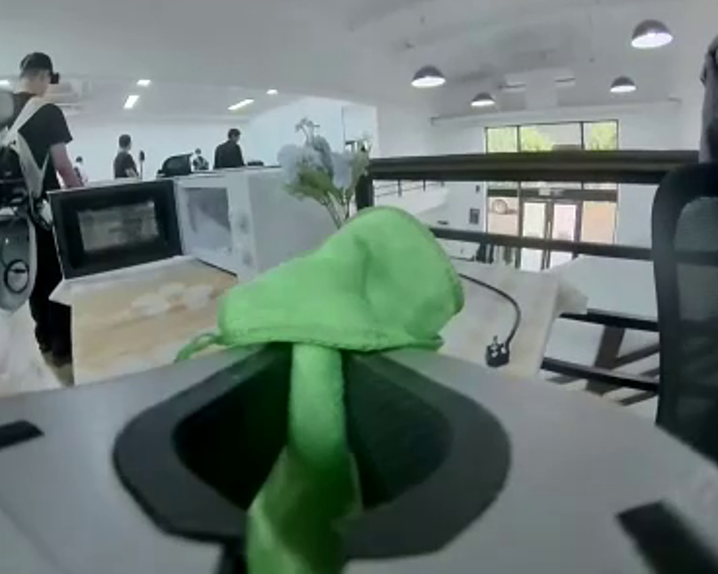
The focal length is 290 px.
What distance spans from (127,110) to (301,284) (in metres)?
6.099

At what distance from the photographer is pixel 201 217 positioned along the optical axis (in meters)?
0.793

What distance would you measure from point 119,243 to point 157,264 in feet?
0.407

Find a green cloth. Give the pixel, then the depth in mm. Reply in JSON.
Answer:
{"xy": [342, 289], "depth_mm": 110}

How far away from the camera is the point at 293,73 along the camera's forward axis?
3.534 m

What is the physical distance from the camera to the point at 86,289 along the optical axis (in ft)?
1.815

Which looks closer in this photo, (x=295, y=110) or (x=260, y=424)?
(x=260, y=424)

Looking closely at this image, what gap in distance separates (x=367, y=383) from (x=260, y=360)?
3.5 centimetres

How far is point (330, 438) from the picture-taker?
0.106m

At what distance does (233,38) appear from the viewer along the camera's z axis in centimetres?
262.2

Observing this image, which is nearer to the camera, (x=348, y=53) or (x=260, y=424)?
(x=260, y=424)

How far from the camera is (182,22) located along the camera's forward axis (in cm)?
207.4

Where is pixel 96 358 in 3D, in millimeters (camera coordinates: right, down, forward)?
(-384, 138, 356)

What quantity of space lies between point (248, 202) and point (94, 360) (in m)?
0.369

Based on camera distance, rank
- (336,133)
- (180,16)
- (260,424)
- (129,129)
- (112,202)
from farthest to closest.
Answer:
1. (336,133)
2. (129,129)
3. (180,16)
4. (112,202)
5. (260,424)

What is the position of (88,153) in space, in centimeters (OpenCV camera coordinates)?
(-482.0, -203.9, 349.5)

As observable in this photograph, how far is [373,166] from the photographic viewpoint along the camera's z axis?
36.35 inches

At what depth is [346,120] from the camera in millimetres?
5233
